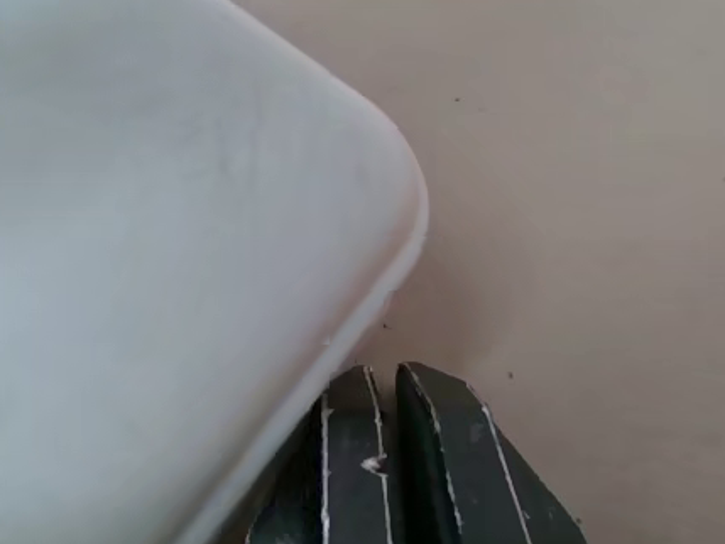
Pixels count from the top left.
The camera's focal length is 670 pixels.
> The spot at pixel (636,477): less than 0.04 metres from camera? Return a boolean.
false
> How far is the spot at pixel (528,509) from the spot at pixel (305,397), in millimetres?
Best guess: 25 millimetres.
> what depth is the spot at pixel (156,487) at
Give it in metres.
Around 0.064 metres.
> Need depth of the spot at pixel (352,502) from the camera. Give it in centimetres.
The camera is 6.4 centimetres from the spot at pixel (352,502).
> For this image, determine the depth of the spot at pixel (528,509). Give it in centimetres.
Approximately 6.4 centimetres.
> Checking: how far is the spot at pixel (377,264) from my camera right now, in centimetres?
I'd say 8.3 centimetres.
